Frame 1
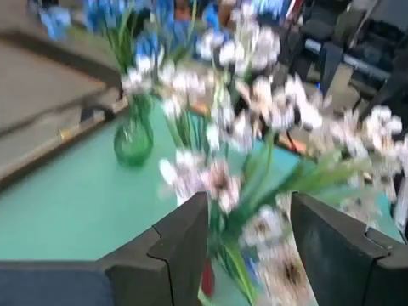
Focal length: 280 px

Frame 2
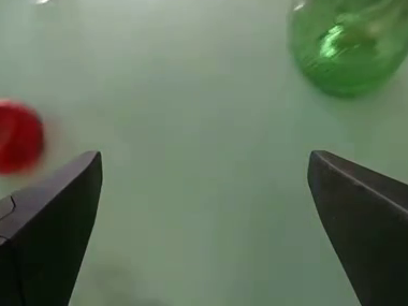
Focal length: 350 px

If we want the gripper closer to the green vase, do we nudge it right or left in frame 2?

Right.

